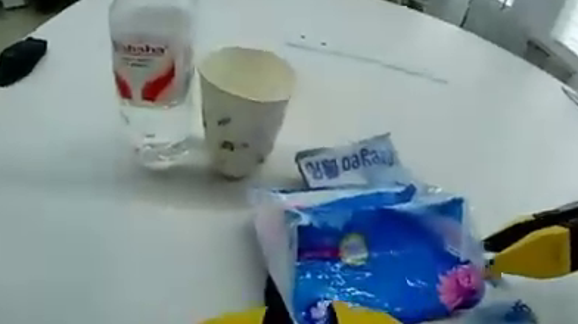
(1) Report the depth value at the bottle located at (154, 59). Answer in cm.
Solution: Around 15.9 cm
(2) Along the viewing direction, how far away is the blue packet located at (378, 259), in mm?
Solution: Around 170 mm
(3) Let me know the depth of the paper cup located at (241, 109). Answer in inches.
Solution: Around 7.2 in
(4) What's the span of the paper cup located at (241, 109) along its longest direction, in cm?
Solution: Around 9.6 cm
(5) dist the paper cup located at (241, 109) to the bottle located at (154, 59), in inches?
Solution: Around 2.4 in
